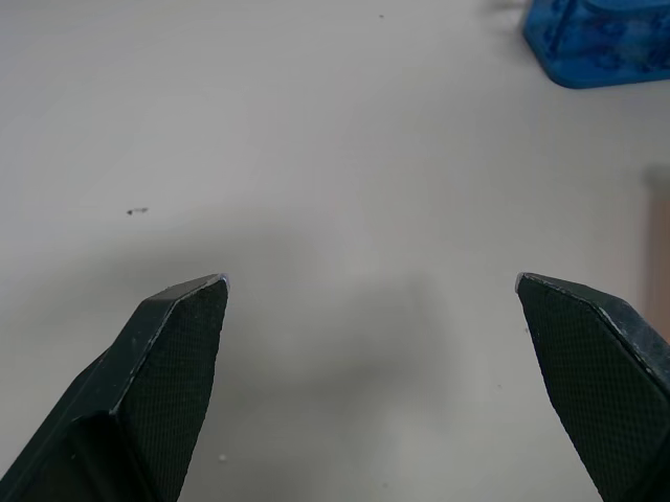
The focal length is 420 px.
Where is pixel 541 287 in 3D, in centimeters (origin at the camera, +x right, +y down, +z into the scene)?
(4.5, 0.8, 9.0)

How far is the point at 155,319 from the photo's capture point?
0.227 feet

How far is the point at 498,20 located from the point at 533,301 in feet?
0.819

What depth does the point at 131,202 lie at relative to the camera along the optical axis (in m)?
0.193

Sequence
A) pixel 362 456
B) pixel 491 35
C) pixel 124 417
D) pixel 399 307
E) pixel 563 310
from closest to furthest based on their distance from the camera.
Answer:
pixel 124 417 → pixel 563 310 → pixel 362 456 → pixel 399 307 → pixel 491 35

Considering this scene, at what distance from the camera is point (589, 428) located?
0.073 m

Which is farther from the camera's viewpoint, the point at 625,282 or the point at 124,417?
the point at 625,282

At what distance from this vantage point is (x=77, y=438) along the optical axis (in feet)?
0.178

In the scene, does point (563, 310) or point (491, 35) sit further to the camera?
point (491, 35)

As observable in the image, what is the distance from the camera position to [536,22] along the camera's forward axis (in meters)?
0.241

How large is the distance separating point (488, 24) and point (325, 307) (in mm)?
232

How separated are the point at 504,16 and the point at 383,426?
0.277 meters

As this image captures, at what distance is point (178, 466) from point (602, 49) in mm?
275

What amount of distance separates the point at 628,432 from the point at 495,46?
0.837 feet

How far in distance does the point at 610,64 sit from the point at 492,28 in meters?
0.076

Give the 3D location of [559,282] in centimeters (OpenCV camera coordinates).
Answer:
(4.9, 0.7, 8.9)

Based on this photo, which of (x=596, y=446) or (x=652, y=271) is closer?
(x=596, y=446)

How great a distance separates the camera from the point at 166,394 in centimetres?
6.7

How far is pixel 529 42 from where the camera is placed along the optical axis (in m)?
0.249

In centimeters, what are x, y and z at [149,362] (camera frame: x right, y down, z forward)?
(-2.8, 1.7, 6.3)

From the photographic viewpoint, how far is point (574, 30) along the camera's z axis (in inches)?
8.45

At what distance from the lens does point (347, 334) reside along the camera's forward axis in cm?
14.1

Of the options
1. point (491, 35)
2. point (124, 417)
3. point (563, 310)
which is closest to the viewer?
point (124, 417)
